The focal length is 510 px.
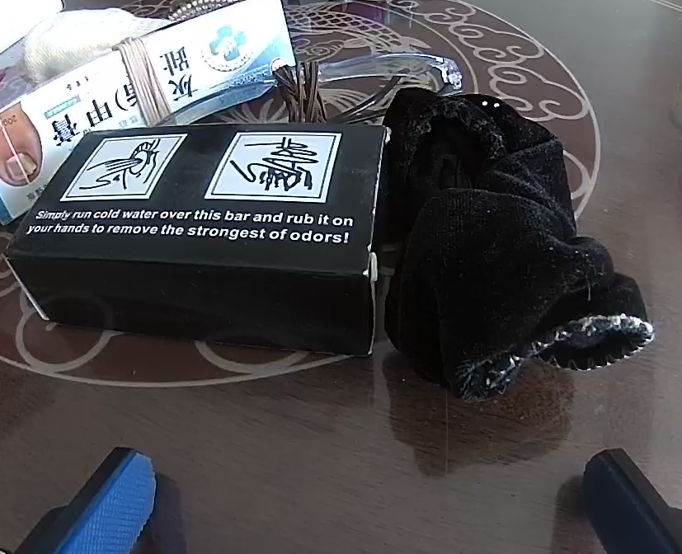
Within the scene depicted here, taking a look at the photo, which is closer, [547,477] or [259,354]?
[547,477]

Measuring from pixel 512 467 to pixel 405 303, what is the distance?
0.046 m

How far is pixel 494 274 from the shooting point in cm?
9.7

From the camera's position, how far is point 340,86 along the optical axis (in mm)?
215

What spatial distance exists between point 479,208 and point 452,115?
0.041m

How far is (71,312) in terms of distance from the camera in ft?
0.426

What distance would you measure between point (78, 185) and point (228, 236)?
0.054 metres

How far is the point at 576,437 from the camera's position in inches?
4.33

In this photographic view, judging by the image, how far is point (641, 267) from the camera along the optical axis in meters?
0.143

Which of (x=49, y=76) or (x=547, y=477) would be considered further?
(x=49, y=76)

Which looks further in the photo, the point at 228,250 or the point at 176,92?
the point at 176,92

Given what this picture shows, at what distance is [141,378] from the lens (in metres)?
0.127

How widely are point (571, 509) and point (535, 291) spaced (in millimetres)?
54

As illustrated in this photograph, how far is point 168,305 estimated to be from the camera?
0.120 meters

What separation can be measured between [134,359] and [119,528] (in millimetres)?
54

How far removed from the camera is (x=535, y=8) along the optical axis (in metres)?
0.284

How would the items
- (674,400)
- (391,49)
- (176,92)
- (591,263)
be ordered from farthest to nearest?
(391,49) > (176,92) > (674,400) > (591,263)

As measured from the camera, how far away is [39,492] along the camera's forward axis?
10.6cm

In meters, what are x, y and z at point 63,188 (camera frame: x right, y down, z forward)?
(-0.078, -0.026, 0.127)

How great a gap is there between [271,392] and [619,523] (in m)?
0.086

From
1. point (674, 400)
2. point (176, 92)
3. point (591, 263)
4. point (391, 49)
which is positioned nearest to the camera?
point (591, 263)

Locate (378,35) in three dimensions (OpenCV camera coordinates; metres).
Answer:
(0.019, -0.131, 0.251)

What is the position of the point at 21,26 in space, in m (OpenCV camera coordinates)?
(-0.260, -0.206, 0.315)
